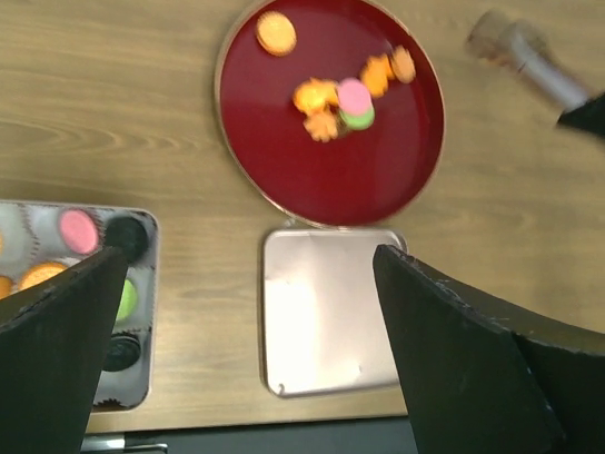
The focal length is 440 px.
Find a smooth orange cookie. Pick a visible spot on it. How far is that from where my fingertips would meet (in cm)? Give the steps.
Where the fingertips would meet: at (247, 255), depth ≈ 14.9 cm
Smooth orange cookie: at (275, 28), depth ≈ 52.0 cm
Ahead = object depth − fingertip depth = 52.0 − 14.9 = 37.1 cm
Right of the fingertips ≈ 2.8 cm
Down from the fingertips ≈ -22.8 cm
Straight-line distance = √(ahead² + right² + down²) = √(37.1² + 2.8² + (-22.8)²) = 43.6 cm
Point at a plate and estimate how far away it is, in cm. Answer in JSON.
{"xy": [354, 180], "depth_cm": 53.4}
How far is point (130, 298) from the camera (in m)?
0.43
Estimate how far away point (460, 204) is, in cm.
57.8
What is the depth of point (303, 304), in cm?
49.5
